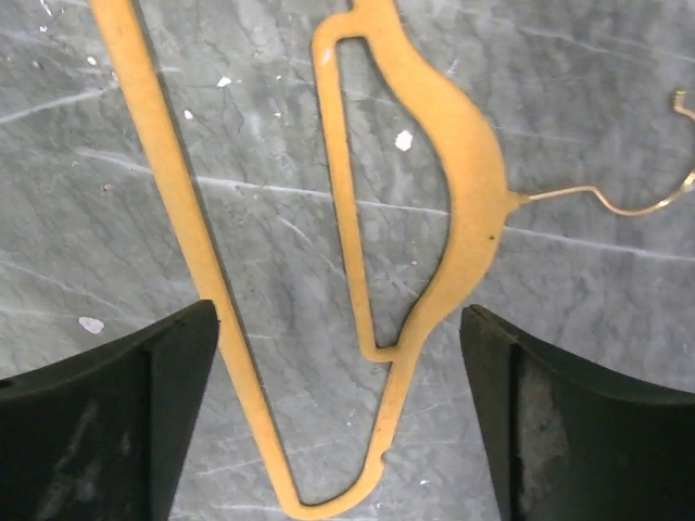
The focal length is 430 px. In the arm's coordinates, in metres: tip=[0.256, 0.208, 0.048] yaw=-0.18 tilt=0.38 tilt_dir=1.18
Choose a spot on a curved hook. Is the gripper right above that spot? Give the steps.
Curved hook: pixel (679, 98)
Spot straight below the gripper: (340, 250)
Error right in the picture ≈ 0.134 m
Error up in the picture ≈ 0.062 m
Picture right, in the arm's axes = (cos(yaw), sin(yaw)) = (cos(-0.18), sin(-0.18)) = (0.984, -0.179)
Picture up, in the arm's axes = (-sin(yaw), cos(yaw)) = (0.179, 0.984)
Move = error right × picture right + error up × picture up = 0.134 × (0.984, -0.179) + 0.062 × (0.179, 0.984) = (0.143, 0.037) m
Target = tip + move = (0.256, 0.208) + (0.143, 0.037) = (0.399, 0.245) m
Distance to move = √(0.143² + 0.037²) = 0.148 m
Lined up (within 0.02 m)? 0.148 ≥ 0.02, so no
